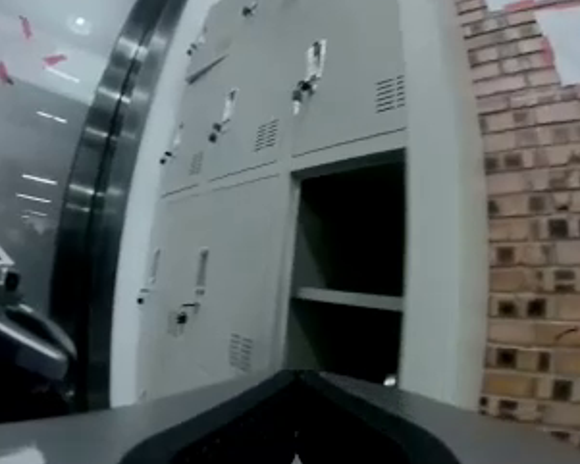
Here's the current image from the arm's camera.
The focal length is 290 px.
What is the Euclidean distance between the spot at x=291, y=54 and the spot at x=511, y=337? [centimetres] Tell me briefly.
Best guess: 82.8 cm.
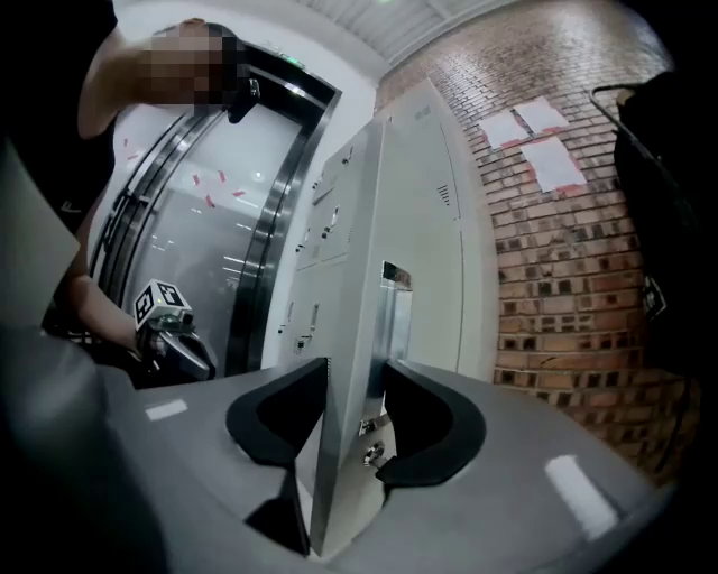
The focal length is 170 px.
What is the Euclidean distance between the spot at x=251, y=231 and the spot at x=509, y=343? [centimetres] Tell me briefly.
Best guess: 142.3 cm.
